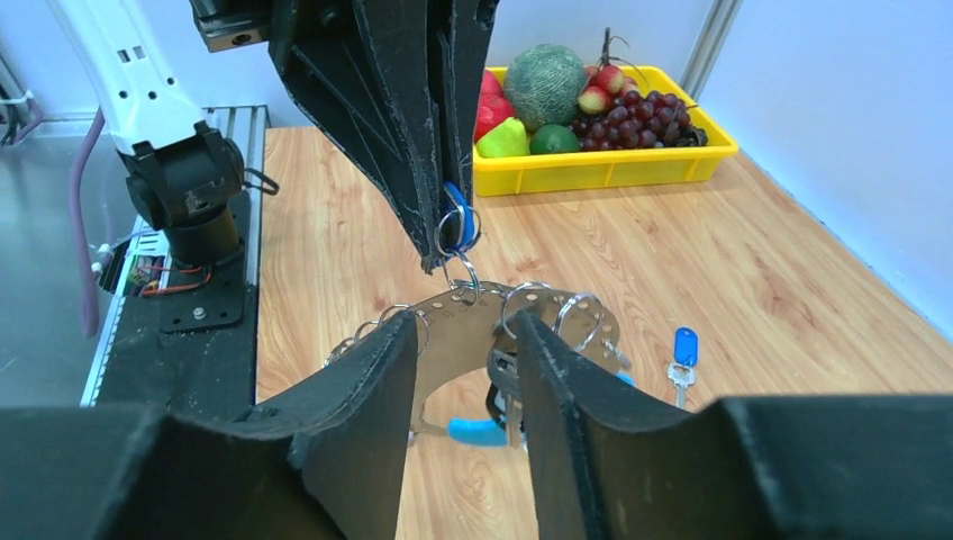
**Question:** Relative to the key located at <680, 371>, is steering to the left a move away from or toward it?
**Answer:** Away from.

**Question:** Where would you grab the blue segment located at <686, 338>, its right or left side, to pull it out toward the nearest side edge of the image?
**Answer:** Right.

